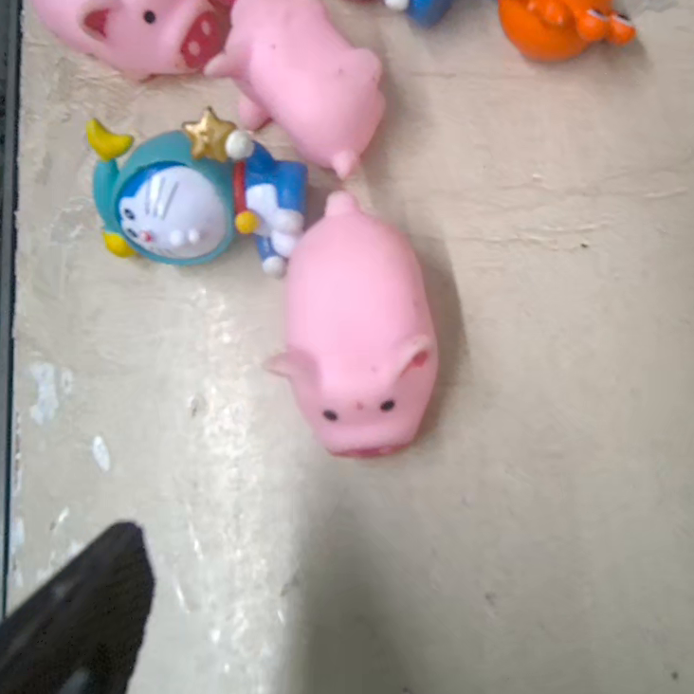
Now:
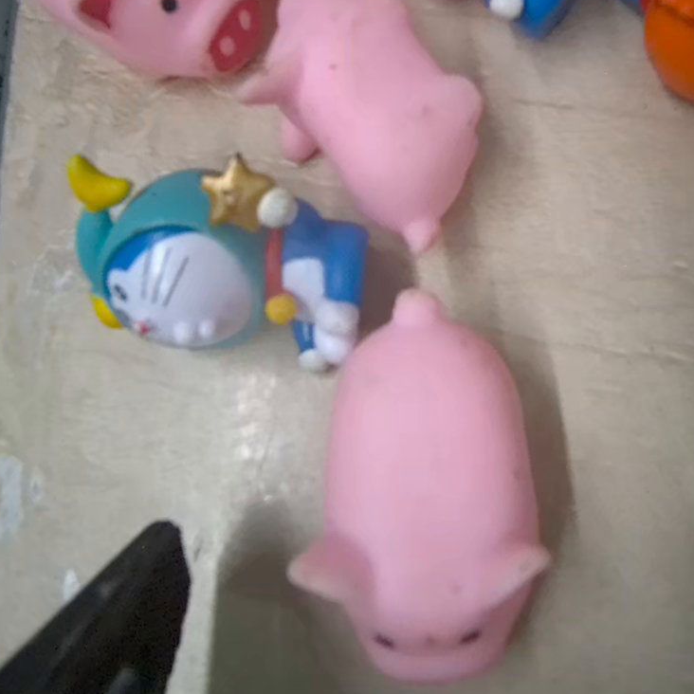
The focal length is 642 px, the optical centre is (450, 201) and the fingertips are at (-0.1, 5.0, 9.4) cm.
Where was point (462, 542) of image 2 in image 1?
[377, 341]
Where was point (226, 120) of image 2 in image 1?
[195, 104]
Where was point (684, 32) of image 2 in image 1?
[519, 9]
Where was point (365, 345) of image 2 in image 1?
[307, 234]
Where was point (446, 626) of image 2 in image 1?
[369, 394]
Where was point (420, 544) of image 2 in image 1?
[349, 345]
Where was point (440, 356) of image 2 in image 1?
[358, 230]
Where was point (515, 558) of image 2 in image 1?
[413, 343]
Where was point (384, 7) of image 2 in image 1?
[307, 4]
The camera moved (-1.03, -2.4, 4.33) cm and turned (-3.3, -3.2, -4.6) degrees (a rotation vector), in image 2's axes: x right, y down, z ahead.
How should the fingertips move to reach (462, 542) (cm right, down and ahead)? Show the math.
Match in image 1: (377, 341)
Lens distortion: small
Corrected for the turn = (377, 341) rotated by (3.3, 3.2, 4.6) degrees = (404, 297)
Parallax in y = 297 - 542 = -245 px
Pixels from centre = 297 - 201 = 96 px
Depth = (focal length × move down - pixels from centre × move ahead) / parallax = (642 × (-2.4) - 96 × 4.33) / (-245) = (-1540.8 - 415.68) / (-245) = -1956.48 / (-245) = 8.0 cm
Right of the camera ≈ 0.2 cm
Down from the camera ≈ 4.0 cm
From the fingertips = (right, down, depth) - fingertips = (0.2, 4.0, 8.0) - (-0.1, 5.0, 9.4) = (0.3, -1.0, -1.4) cm
If I closed now, would that point be between the fingertips? maybe
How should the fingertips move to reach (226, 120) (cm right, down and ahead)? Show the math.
Match in image 1: (195, 104)
Lens distortion: small
Corrected for the turn = (195, 104) rotated by (3.3, 3.2, 4.6) degrees = (243, 50)
Parallax in y = 50 - 120 = -70 px
Pixels from centre = 50 - 201 = -151 px
Depth = (focal length × move down - pixels from centre × move ahead) / parallax = (642 × (-2.4) - (-151) × 4.33) / (-70) = (-1540.8 - (-653.83)) / (-70) = -886.97 / (-70) = 12.7 cm
Right of the camera = (x - centre x) × depth / focal length = (226 - 450) × 12.7 / 642 = -4.4 cm
Down from the camera = (y - centre y) × depth / focal length = (120 - 201) × 12.7 / 642 = -1.6 cm
From the fingertips = (right, down, depth) - fingertips = (-4.4, -1.6, 12.7) - (-0.1, 5.0, 9.4) = (-4.3, -6.6, 3.3) cm
If I closed now, would that point be between the fingertips? no
